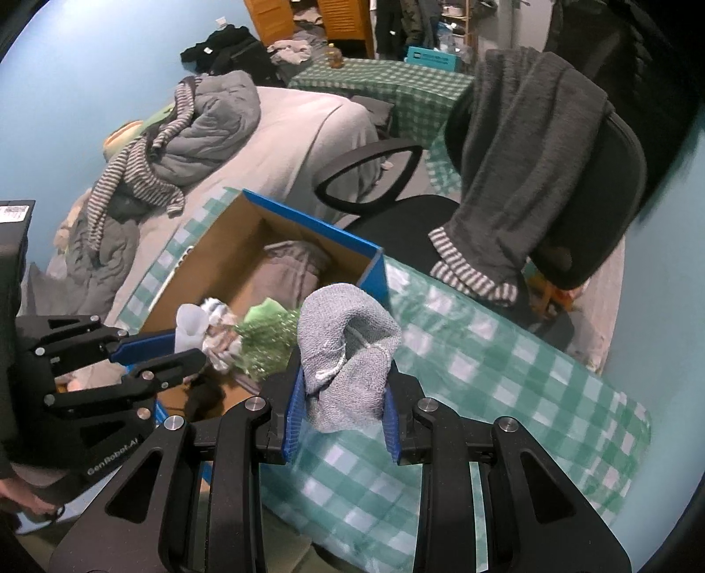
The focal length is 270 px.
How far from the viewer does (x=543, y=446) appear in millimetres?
231

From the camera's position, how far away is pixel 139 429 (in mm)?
85

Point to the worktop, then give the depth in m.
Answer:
(507, 366), 0.290 m

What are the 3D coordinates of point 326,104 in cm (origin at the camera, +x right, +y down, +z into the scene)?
(-6.5, -81.5, 102.6)

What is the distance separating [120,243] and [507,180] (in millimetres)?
1331

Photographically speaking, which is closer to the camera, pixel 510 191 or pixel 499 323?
pixel 499 323

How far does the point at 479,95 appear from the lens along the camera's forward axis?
394mm

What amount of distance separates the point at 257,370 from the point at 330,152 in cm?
94.8

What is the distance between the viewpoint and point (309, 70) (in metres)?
1.459

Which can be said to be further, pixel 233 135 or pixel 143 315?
pixel 233 135

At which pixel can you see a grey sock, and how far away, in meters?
(348,348), 0.106 meters

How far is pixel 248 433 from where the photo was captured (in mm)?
64

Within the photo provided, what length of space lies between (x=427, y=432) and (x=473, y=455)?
1.7 centimetres

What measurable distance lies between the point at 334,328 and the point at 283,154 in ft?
3.264

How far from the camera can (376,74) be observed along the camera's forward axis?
4.112 ft

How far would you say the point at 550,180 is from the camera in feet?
1.168

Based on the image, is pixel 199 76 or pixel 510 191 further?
pixel 199 76

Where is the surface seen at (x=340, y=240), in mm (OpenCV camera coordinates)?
(-1, -49, 296)

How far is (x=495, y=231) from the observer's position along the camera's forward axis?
0.532 meters
